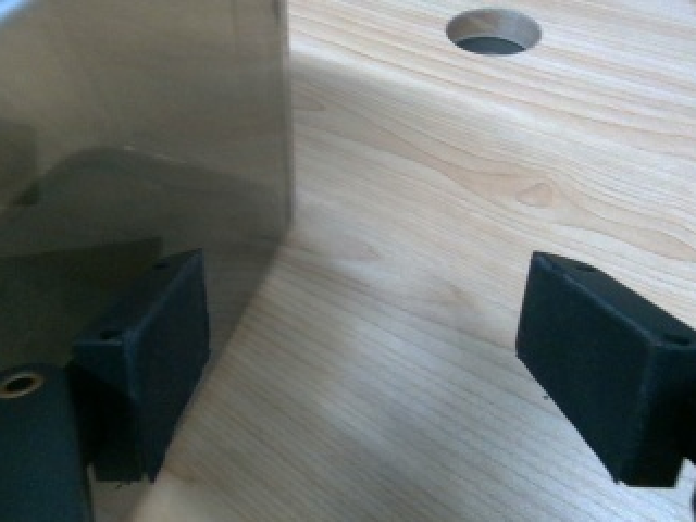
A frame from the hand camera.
farther from camera: the spot at column 227, row 312 or the spot at column 503, row 153? the spot at column 503, row 153
Report the depth value at the spot at column 512, row 486. (in mm) No need to be exact. Write numbers in words. one hundred twenty-eight millimetres
Range to the spot at column 40, row 405? (in mm) No need to be exact. Write numbers in words. fifty-eight millimetres
How far off is the spot at column 309, row 57 from whoever took this picture? (in mm) No need to be exact. Write numbers in words. two hundred fifty-five millimetres
I need to know if the spot at column 538, row 455 is closer than 59 millimetres to the camera. no
the depth at the spot at column 590, row 105? (in mm) No need to be exact. Write numbers in words. two hundred twenty millimetres
